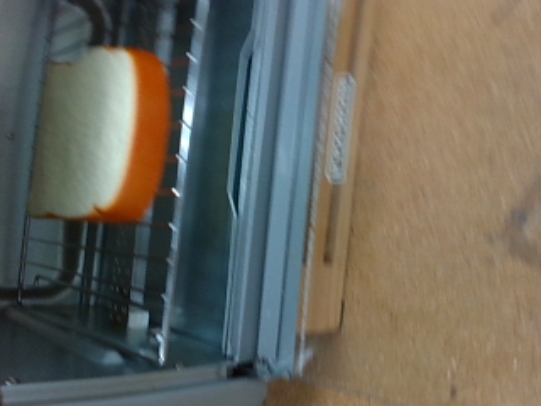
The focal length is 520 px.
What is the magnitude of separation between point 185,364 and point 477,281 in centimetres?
16.5

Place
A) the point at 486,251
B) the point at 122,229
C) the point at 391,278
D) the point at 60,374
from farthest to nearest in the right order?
1. the point at 122,229
2. the point at 391,278
3. the point at 486,251
4. the point at 60,374

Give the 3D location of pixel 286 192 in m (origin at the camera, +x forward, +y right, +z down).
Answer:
(0.299, 0.004, -0.006)

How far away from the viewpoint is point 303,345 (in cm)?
28.9

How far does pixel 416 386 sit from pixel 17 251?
322 millimetres

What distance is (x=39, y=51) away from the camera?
0.426 meters

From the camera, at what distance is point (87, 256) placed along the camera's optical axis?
0.448m

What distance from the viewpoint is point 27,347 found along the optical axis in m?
0.293

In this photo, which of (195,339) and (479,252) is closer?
(479,252)

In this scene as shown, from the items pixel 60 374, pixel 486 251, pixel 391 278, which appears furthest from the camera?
pixel 391 278

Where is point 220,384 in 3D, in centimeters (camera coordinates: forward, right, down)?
(27.5, -3.1, 9.7)

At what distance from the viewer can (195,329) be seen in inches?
13.53

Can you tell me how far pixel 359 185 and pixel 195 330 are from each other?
0.146 metres

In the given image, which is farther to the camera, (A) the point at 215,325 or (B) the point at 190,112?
(A) the point at 215,325

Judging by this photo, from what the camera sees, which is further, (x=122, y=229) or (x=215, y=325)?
(x=122, y=229)

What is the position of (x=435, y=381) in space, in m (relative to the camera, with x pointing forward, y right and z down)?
(0.295, 0.088, 0.102)

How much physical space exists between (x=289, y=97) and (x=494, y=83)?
11.5 centimetres

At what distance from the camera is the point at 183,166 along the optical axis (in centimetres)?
26.8

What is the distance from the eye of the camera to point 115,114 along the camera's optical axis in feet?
0.906

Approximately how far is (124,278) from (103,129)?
0.127 m

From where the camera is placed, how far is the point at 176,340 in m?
0.328

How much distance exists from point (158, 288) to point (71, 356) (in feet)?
0.308

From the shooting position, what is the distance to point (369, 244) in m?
0.337
